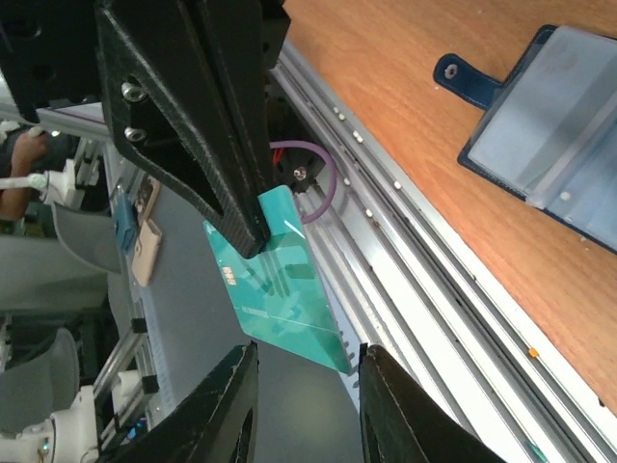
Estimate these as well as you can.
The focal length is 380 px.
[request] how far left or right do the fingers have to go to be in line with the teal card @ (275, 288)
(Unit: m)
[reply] Left: 0.011 m.
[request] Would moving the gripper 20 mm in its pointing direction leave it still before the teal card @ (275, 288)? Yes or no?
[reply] Yes.
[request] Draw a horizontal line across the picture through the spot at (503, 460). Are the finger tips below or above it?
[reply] Above.
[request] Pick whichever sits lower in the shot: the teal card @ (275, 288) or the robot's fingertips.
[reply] The robot's fingertips.
